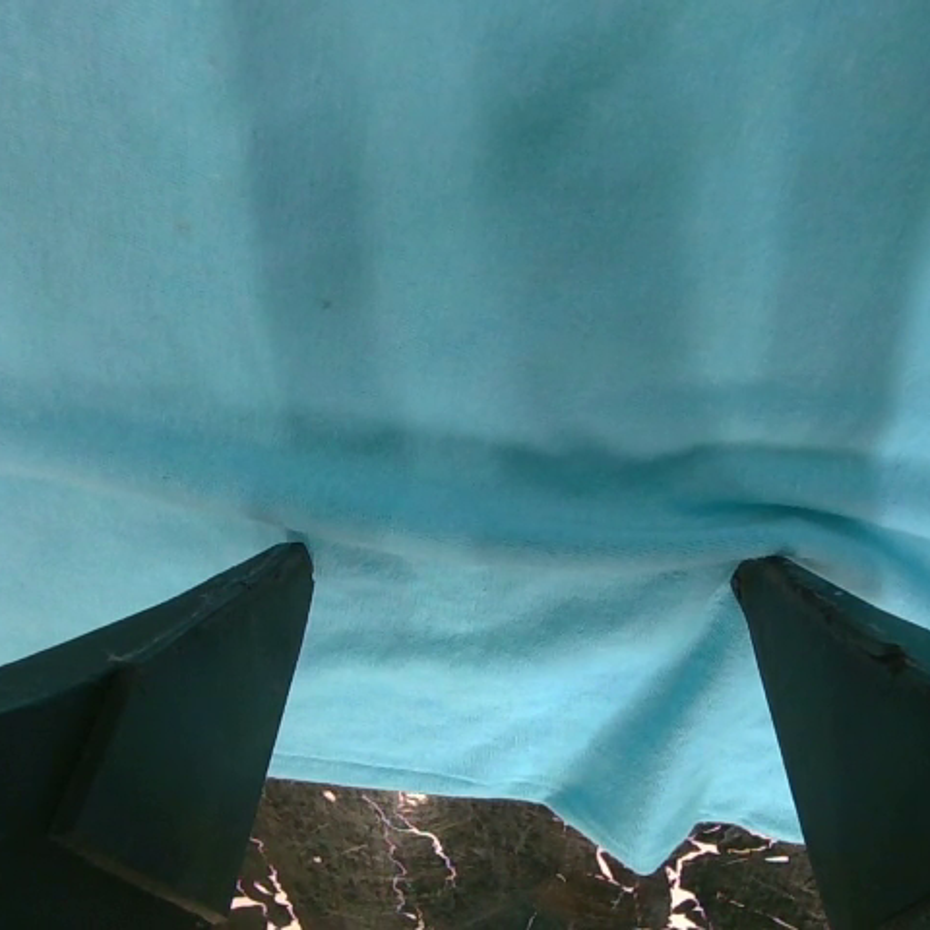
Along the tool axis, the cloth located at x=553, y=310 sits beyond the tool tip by 1.8 centimeters.
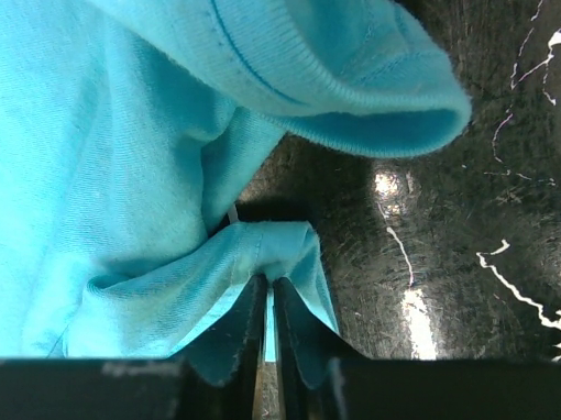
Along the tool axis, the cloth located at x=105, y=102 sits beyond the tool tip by 2.3 centimeters.
